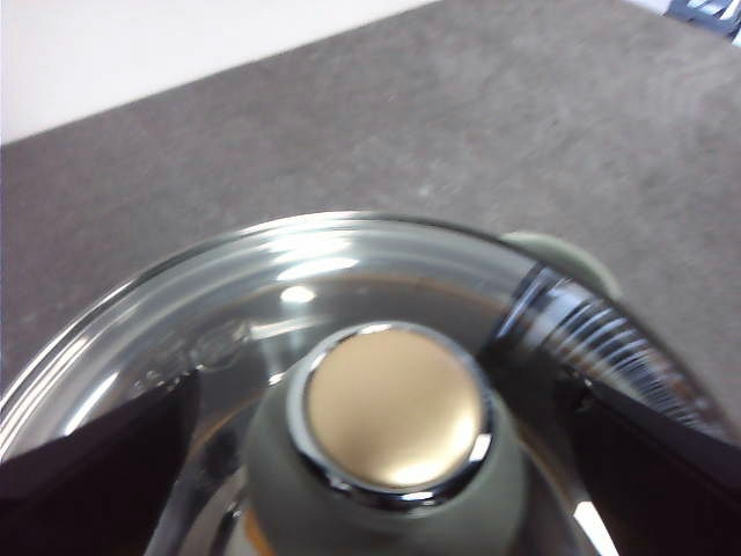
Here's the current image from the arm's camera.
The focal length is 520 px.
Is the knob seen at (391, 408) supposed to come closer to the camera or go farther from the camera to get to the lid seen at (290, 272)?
farther
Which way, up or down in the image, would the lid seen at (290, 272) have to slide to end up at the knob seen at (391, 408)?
down
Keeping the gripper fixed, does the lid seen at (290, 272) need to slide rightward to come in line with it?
yes
